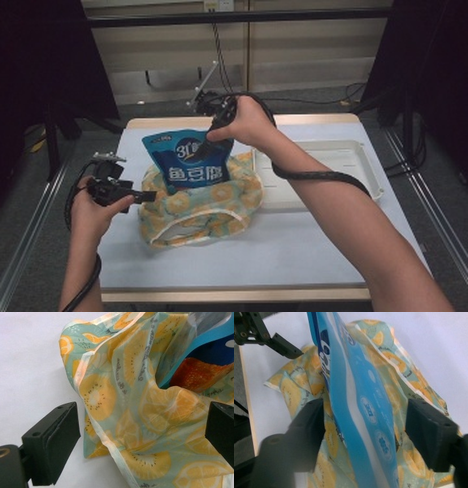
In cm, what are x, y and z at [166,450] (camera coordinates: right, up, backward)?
(4.5, -4.6, -14.2)

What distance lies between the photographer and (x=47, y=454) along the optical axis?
0.214 feet

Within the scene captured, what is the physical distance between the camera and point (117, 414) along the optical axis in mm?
157

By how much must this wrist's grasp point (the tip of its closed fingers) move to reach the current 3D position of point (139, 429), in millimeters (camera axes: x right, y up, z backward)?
(3, -19, -27)

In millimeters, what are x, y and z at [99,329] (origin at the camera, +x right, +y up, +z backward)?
(-19, 80, -181)

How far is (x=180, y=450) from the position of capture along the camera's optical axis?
140 mm

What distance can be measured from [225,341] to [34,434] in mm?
128

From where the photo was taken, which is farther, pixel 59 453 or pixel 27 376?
pixel 27 376

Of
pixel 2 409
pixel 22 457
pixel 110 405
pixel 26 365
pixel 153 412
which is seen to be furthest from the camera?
pixel 26 365

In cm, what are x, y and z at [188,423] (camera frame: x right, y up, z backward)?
(5.2, -1.7, -11.3)

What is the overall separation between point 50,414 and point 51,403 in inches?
4.79

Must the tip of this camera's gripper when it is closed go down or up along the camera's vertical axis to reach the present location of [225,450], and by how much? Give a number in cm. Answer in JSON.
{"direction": "down", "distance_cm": 1.8}

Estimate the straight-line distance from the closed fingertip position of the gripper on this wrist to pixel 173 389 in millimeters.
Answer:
30

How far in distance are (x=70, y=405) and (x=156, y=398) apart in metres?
0.067

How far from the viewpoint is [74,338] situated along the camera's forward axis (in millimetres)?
159

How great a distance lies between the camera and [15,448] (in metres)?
0.063

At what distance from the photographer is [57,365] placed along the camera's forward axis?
21.6 cm

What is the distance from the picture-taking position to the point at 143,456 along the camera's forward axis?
14.5 centimetres

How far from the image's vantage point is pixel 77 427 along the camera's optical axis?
9.6cm

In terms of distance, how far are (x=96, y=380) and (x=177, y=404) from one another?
8.0cm

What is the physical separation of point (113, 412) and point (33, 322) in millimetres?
188

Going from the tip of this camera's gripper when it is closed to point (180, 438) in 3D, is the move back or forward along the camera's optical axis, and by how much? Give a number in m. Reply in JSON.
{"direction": "forward", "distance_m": 0.019}

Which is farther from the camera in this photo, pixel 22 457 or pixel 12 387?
pixel 12 387

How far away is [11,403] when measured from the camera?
18.9 cm

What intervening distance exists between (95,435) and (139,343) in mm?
106

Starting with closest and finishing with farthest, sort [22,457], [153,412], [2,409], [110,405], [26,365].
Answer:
[22,457]
[153,412]
[110,405]
[2,409]
[26,365]
